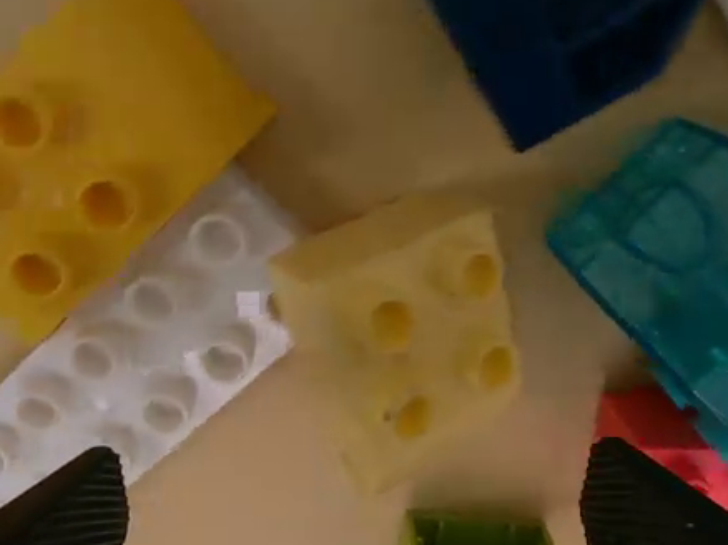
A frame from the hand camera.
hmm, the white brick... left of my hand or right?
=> left
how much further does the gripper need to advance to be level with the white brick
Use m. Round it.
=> 0.03 m
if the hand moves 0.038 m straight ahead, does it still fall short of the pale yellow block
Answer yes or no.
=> no
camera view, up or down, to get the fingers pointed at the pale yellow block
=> up
